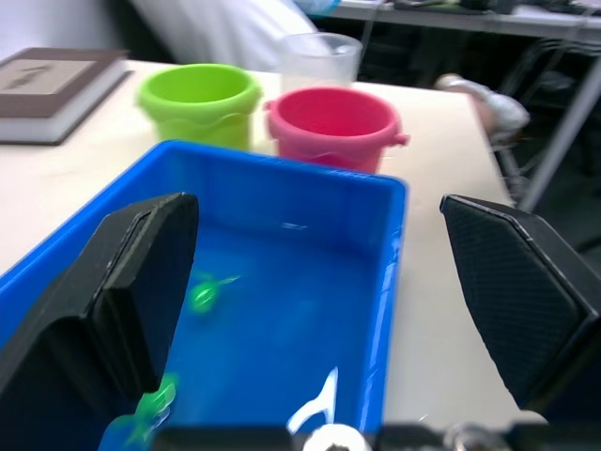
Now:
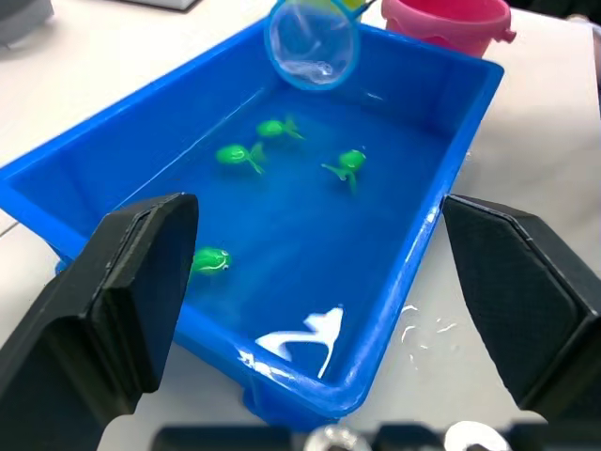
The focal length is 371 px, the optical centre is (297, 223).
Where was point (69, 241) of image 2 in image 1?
out of view
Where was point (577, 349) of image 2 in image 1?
on the gripper
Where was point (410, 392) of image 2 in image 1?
out of view
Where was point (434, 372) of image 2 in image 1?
out of view
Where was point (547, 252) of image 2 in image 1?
on the gripper
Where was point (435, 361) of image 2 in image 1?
out of view
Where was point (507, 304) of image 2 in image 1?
on the gripper
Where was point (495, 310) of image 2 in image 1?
on the gripper
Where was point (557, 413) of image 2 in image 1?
on the gripper
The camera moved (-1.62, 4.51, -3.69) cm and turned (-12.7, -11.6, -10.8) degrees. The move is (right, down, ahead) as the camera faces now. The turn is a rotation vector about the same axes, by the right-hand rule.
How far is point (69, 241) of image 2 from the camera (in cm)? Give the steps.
Match in image 1: out of view, so can't triangulate
Depth by eye ≈ 14.5 cm
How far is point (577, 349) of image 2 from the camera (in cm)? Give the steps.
Match in image 1: it moves with the camera, so can't triangulate
Depth by eye ≈ 5.7 cm
